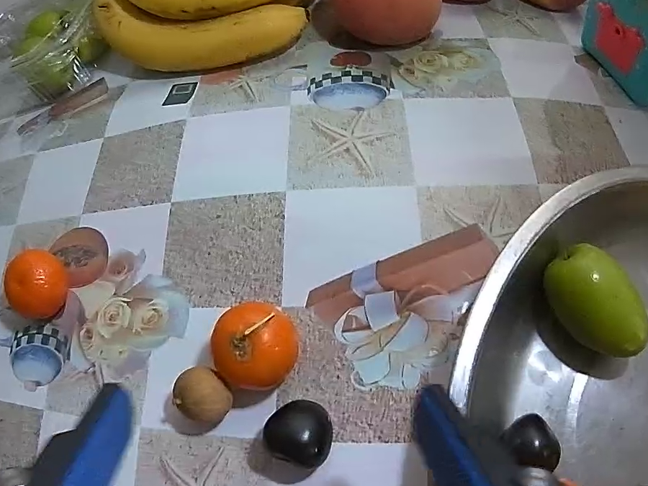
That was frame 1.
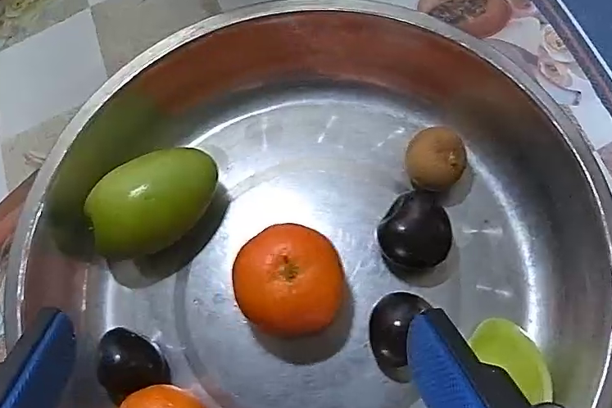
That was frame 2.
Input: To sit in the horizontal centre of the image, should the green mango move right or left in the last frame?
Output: right
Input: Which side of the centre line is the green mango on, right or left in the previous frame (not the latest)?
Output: right
